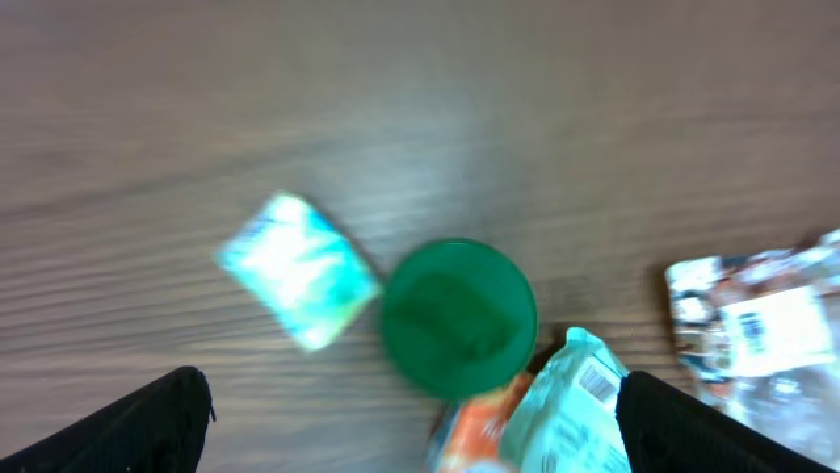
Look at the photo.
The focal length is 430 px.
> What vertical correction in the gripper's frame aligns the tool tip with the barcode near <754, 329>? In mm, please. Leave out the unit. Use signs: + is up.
-65
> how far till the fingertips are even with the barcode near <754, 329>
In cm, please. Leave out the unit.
10.9
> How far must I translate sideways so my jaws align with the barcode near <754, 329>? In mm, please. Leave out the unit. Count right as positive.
+175
